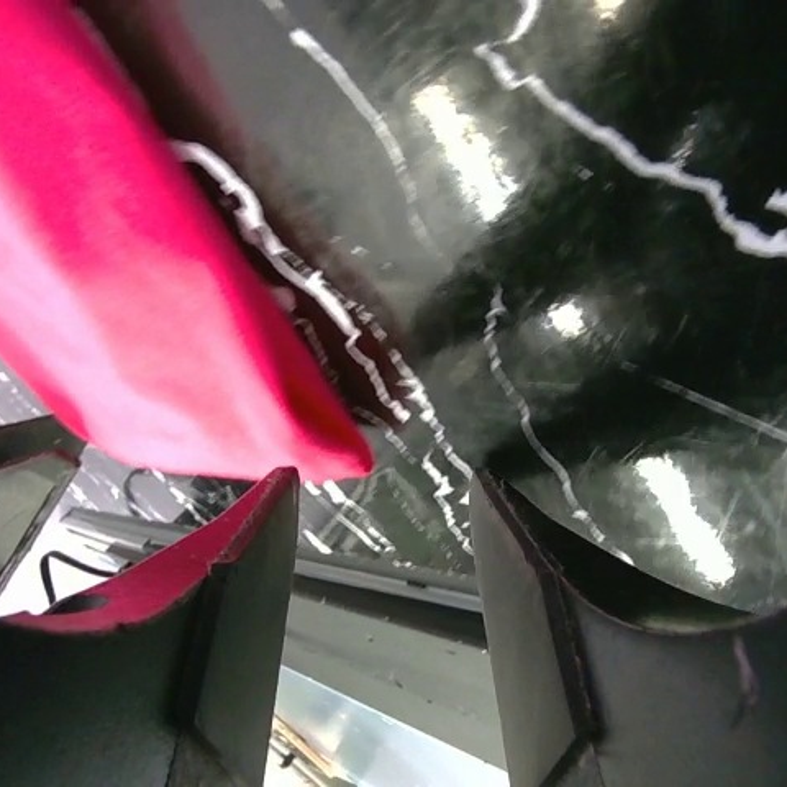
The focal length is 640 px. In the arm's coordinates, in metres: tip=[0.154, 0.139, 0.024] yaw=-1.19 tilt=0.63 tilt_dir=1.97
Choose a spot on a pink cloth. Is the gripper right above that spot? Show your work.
Pink cloth: pixel (20, 179)
Where the gripper would land: (419, 441)
Gap right in the picture ≈ -0.087 m
Gap up in the picture ≈ 0.053 m
Picture right, in the arm's axes = (cos(yaw), sin(yaw)) = (cos(-1.19), sin(-1.19)) = (0.372, -0.928)
Picture up, in the arm's axes = (-sin(yaw), cos(yaw)) = (0.928, 0.372)
Move = gap right · picture right + gap up · picture up = -0.087 · (0.372, -0.928) + 0.053 · (0.928, 0.372) = (0.017, 0.100) m
Goal = tip + move = (0.154, 0.139) + (0.017, 0.100) = (0.171, 0.239) m
Distance to move = √(0.017² + 0.100²) = 0.101 m
Lined up (within 0.02 m)? 0.101 ≥ 0.02, so no
